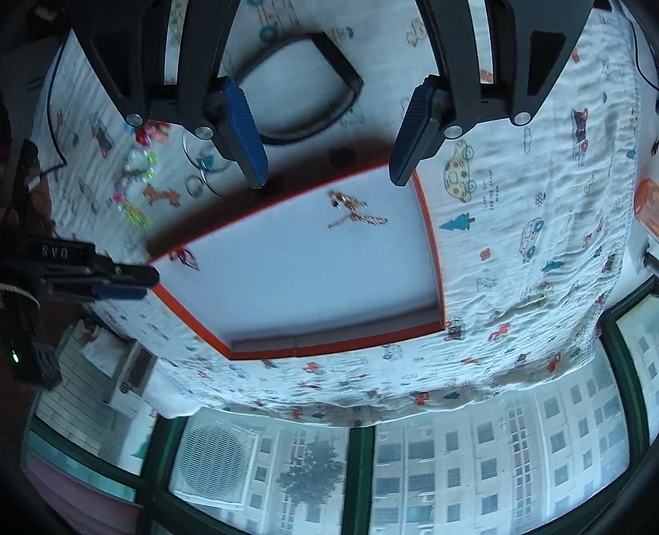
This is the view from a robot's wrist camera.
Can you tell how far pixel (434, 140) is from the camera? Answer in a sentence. The depth is 7.9 cm.
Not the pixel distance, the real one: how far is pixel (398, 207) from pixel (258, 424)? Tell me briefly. Roughly 64.8 cm in a straight line.
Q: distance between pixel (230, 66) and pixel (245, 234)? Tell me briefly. Around 14.4 cm.
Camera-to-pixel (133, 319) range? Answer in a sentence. Its depth is about 36.6 cm.
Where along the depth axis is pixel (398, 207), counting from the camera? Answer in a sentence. I'd estimate 19.1 cm.
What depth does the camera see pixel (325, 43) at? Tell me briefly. 10.5 cm, roughly.
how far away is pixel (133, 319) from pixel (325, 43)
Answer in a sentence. The distance is about 52.0 cm.
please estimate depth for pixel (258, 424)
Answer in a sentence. That's 53.3 cm.
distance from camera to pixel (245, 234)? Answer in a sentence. I'd say 22.1 cm.
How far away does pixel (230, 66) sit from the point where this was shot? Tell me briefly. Approximately 13.2 cm.
